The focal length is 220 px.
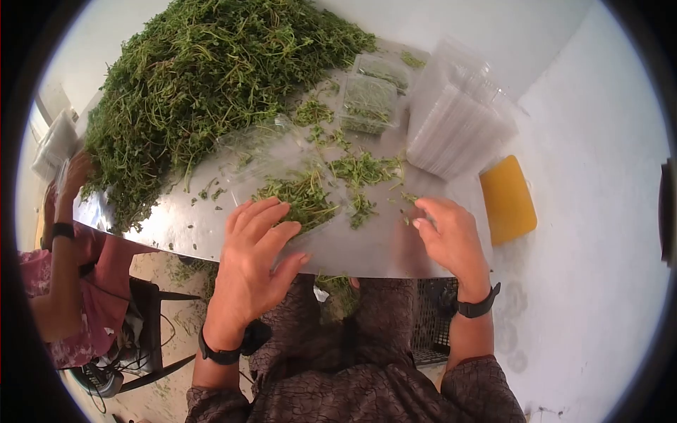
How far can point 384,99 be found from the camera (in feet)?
1.16

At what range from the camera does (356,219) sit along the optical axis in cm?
31.0

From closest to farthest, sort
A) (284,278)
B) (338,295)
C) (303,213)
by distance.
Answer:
(284,278) → (303,213) → (338,295)

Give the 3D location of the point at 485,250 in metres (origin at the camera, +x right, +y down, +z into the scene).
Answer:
(0.255, 0.071, 0.336)

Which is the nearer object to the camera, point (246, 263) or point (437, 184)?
point (246, 263)

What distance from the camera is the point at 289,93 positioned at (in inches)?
15.19

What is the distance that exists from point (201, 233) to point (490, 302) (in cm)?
41.4

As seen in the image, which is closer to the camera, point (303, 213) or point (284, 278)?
point (284, 278)

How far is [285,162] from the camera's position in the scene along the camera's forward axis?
32.7 centimetres

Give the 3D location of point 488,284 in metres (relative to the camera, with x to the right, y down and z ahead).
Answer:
(0.185, 0.095, 0.227)

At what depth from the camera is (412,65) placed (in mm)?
514

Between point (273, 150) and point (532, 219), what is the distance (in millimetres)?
931

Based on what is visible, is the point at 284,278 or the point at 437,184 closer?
the point at 284,278

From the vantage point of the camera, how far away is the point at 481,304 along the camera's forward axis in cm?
22.1

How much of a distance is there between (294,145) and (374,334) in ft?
1.35

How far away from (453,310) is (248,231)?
0.938 feet

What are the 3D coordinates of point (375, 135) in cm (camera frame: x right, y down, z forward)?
(5.5, -14.5, 38.9)

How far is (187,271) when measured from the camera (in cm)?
82.4

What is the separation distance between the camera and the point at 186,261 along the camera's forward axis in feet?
2.32

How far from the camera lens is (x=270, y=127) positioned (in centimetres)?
33.9

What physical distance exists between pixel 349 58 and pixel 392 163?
332mm

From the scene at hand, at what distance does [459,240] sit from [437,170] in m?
0.16

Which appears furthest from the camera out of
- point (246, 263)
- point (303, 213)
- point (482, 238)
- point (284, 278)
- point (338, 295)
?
point (338, 295)
